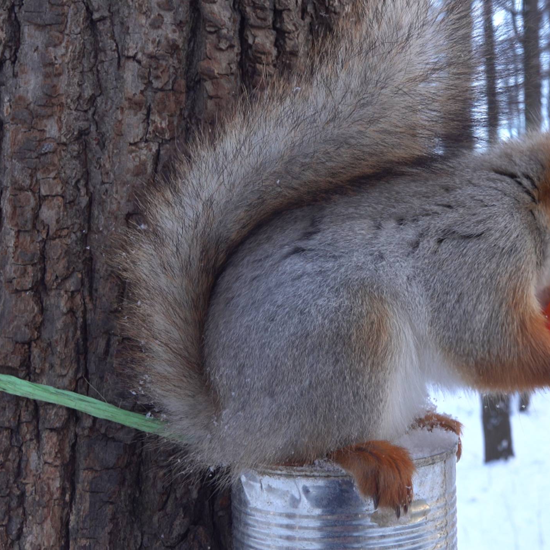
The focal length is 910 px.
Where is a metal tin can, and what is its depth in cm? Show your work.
Position in the image: (344, 509)
Edge pixels: (234, 517), (455, 493)
Apparent size = sqrt((455 - 234)^2 + (517 - 493)^2) = 222 px
Physical size: about 7.5 cm
Distance from the camera = focal length * physical size / apparent size = 910 * 7.5 / 222 = 30.7 cm
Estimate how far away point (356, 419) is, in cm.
32.7
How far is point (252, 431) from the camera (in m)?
0.322
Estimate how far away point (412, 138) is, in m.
0.352
